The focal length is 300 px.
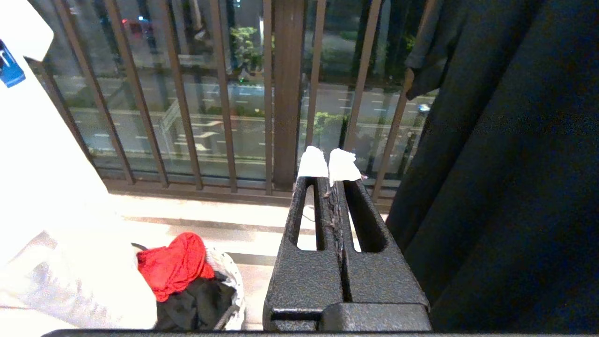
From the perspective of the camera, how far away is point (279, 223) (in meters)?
1.094

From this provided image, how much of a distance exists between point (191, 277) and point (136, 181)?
0.524 m

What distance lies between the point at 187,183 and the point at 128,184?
230mm

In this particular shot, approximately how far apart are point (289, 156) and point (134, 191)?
62.7 cm

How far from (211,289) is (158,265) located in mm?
161

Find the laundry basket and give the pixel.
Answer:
[237, 284]

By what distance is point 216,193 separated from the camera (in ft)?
3.706

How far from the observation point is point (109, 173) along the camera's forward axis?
1153 millimetres

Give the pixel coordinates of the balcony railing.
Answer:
[286, 93]

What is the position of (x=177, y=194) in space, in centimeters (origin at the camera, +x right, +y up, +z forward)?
(-47.0, -9.2, 115.0)

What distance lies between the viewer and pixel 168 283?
80.4 cm

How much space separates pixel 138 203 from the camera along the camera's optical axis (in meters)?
1.125

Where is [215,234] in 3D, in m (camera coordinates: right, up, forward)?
(-0.329, -0.247, 1.167)

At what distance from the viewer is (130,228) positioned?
120.3 centimetres

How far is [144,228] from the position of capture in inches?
47.95

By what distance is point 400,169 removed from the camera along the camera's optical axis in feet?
3.496
